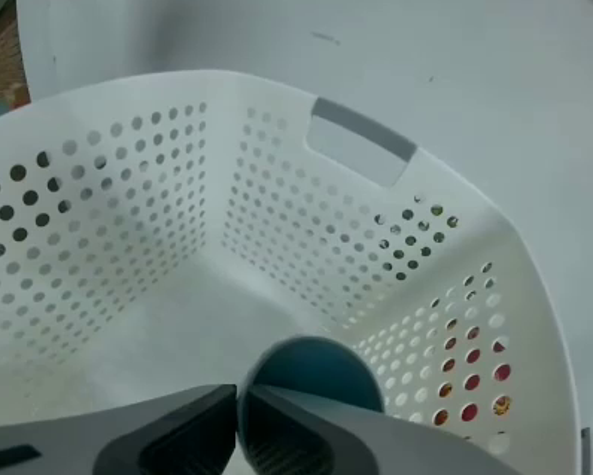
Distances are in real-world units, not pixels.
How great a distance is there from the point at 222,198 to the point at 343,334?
0.217m

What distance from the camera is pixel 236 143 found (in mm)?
212

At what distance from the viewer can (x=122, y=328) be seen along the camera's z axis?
172mm

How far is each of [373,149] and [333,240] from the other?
89 millimetres

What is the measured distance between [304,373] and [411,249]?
0.136 meters

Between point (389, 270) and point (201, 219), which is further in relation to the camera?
point (201, 219)

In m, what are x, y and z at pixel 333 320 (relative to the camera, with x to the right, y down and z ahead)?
(0.047, 0.101, 0.266)

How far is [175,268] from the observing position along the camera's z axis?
240mm

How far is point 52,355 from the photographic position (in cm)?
10.5

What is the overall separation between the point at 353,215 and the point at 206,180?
0.496ft

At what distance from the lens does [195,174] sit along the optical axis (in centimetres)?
20.5

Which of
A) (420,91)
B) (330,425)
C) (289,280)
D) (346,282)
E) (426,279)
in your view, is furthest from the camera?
(420,91)

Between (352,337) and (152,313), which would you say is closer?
(152,313)

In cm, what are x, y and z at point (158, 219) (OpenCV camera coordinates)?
(-12.6, -2.0, 18.4)

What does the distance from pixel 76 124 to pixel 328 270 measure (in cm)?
24.1

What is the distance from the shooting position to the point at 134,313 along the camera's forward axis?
187mm

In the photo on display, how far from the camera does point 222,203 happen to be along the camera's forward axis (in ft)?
0.832

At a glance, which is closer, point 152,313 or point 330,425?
point 330,425

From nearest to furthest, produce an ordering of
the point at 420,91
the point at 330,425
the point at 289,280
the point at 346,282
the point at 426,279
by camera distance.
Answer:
the point at 330,425 < the point at 426,279 < the point at 346,282 < the point at 289,280 < the point at 420,91

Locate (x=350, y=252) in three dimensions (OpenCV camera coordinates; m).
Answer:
(0.052, 0.014, 0.218)

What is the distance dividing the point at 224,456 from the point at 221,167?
0.241 m

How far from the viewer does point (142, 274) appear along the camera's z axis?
19.0 cm

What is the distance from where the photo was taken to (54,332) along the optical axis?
10.5cm
